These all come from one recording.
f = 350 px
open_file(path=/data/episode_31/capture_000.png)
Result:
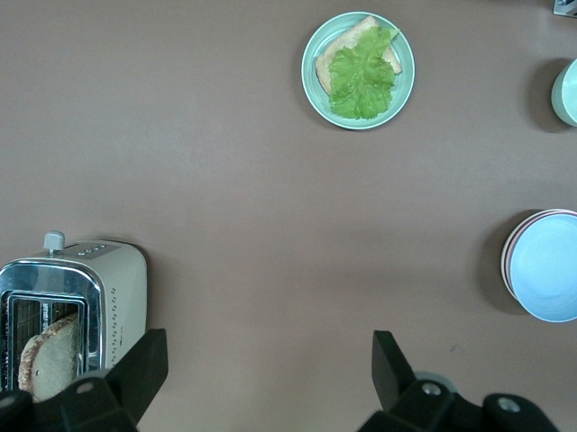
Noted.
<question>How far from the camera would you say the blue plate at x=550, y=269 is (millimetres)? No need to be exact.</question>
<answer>662 millimetres</answer>
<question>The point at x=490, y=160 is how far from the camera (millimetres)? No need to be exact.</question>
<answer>651 millimetres</answer>
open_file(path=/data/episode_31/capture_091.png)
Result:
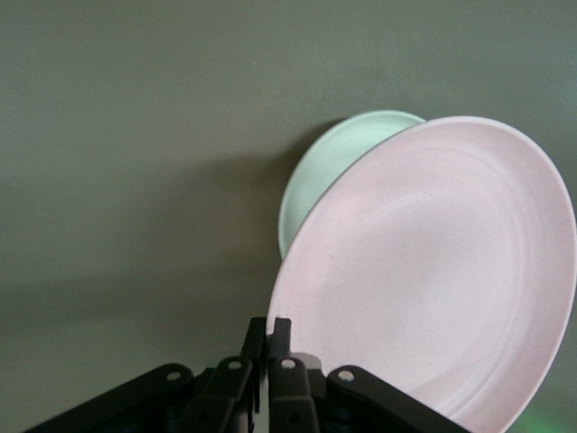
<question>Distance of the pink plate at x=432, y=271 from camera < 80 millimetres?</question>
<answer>Nope</answer>
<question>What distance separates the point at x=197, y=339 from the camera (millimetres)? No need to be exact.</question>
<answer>312 millimetres</answer>
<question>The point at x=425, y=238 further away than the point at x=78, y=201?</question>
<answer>Nope</answer>
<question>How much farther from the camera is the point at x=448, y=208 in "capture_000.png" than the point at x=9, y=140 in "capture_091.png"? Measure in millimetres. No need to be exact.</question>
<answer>422 millimetres</answer>
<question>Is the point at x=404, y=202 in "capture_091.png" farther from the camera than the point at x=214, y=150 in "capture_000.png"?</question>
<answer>Nope</answer>
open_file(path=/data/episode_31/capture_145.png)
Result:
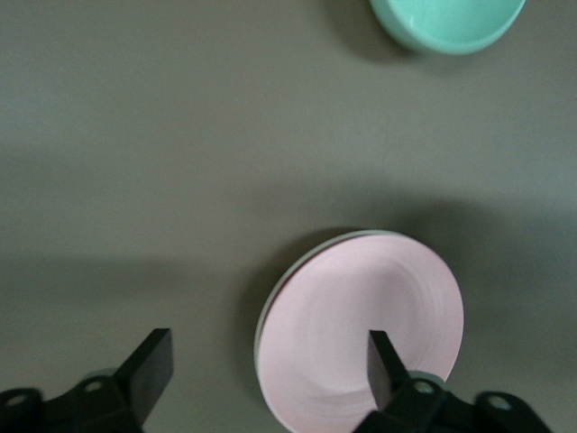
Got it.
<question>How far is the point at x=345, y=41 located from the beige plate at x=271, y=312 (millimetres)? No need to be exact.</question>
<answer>223 millimetres</answer>
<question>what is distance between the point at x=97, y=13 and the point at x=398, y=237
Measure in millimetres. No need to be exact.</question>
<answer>273 millimetres</answer>
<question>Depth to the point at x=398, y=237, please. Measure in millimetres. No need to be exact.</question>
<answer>287 millimetres</answer>
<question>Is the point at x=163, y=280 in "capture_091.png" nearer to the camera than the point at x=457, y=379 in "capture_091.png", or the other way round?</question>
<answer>The point at x=457, y=379 in "capture_091.png"</answer>
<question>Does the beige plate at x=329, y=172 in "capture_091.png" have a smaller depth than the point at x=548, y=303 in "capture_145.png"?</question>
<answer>Yep</answer>
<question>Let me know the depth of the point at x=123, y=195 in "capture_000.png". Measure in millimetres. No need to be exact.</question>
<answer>632 millimetres</answer>
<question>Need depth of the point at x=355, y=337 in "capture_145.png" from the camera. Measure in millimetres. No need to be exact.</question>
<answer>315 millimetres</answer>
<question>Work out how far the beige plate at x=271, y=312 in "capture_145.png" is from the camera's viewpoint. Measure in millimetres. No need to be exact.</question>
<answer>271 millimetres</answer>
